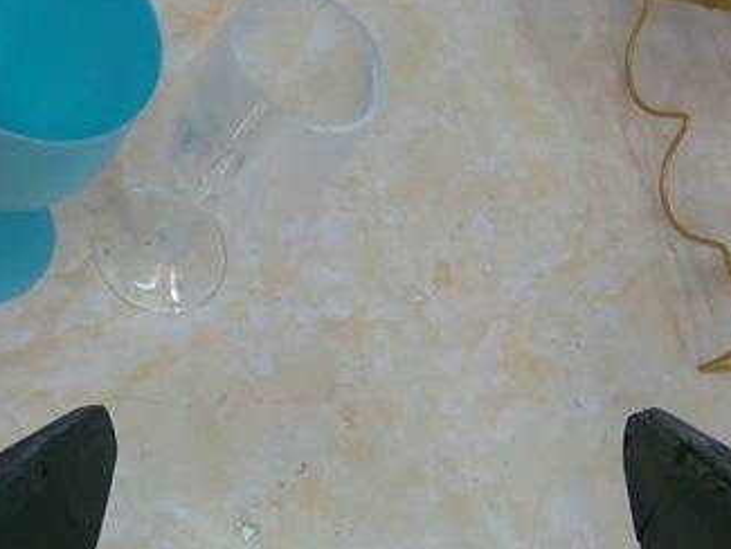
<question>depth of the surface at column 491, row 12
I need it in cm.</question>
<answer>63.9</answer>
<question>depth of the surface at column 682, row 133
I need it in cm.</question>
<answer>66.6</answer>
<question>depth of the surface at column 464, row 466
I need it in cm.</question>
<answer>48.9</answer>
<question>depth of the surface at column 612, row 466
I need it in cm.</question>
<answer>54.3</answer>
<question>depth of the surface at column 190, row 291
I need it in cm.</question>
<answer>44.6</answer>
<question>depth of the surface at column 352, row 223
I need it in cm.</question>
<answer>51.1</answer>
